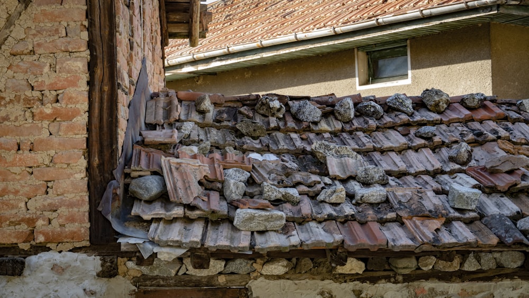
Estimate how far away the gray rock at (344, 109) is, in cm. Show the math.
Opposite edges: (345, 97), (345, 122)
True size ≈ 23.4 cm
Apparent size = 122 − 97 = 25 px
Focal length ≈ 460 px
Depth = focal length × true size ÷ apparent size = 460 × 23.4 ÷ 25 = 430.6 cm
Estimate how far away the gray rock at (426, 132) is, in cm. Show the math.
Opposite edges: (414, 132), (435, 132)
True size ≈ 19.1 cm
Apparent size = 435 − 414 = 21 px
Depth = focal length × true size ÷ apparent size = 460 × 19.1 ÷ 21 = 418.4 cm
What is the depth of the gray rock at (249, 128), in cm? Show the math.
Opposite edges: (235, 125), (266, 133)
True size ≈ 27.5 cm
Apparent size = √((266 − 235)² + (133 − 125)²) = 32 px
Depth = focal length × true size ÷ apparent size = 460 × 27.5 ÷ 32 = 395.3 cm
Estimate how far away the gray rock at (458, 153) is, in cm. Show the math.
Opposite edges: (448, 154), (472, 154)
True size ≈ 20.3 cm
Apparent size = 472 − 448 = 24 px
Depth = focal length × true size ÷ apparent size = 460 × 20.3 ÷ 24 = 389.1 cm
